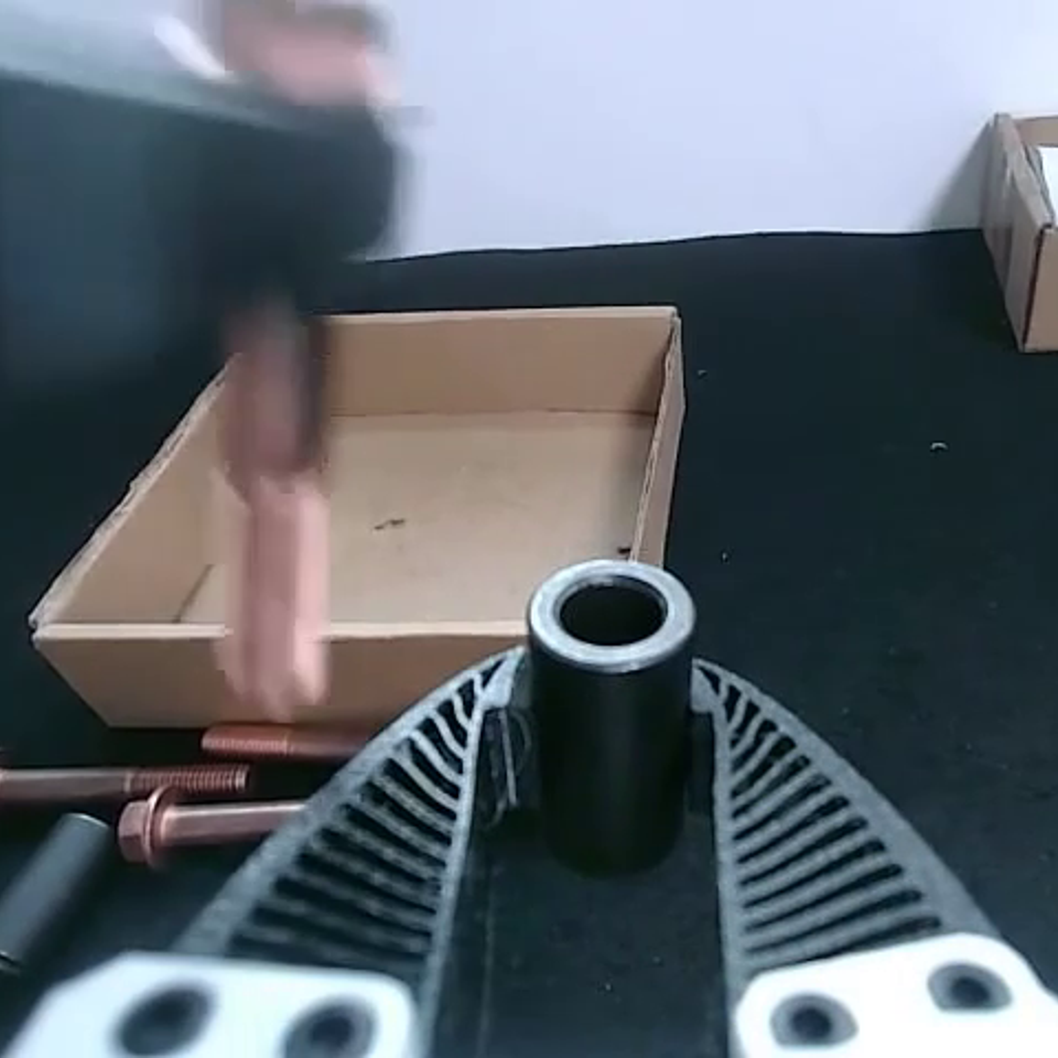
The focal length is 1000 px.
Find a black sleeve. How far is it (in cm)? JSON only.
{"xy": [609, 710], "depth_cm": 11.2}
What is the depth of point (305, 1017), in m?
0.072
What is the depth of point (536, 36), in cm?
42.6
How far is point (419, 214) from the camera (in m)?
0.481
